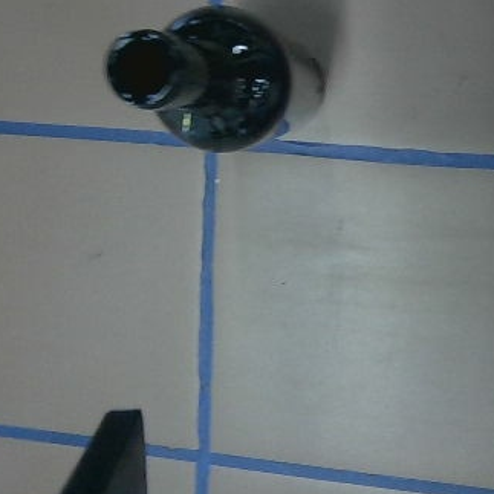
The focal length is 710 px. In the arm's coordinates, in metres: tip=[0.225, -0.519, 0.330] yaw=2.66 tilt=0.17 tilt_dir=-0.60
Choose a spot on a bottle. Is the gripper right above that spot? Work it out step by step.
Bottle: at (224, 83)
Where the gripper would land: (402, 212)
Gap right in the picture: about -0.068 m
Gap up in the picture: about 0.082 m
Picture right, in the arm's axes = (cos(yaw), sin(yaw)) = (cos(2.66), sin(2.66)) = (-0.886, 0.463)
Picture up, in the arm's axes = (-sin(yaw), cos(yaw)) = (-0.463, -0.886)
Move = gap right * picture right + gap up * picture up = -0.068 * (-0.886, 0.463) + 0.082 * (-0.463, -0.886) = (0.022, -0.104) m
Target = tip + move = (0.225, -0.519) + (0.022, -0.104) = (0.247, -0.623) m
Length of the move = sqrt(0.022^2 + (-0.104)^2) = 0.106 m
Lined up (within 0.02 m)? 0.106 >= 0.02, so no
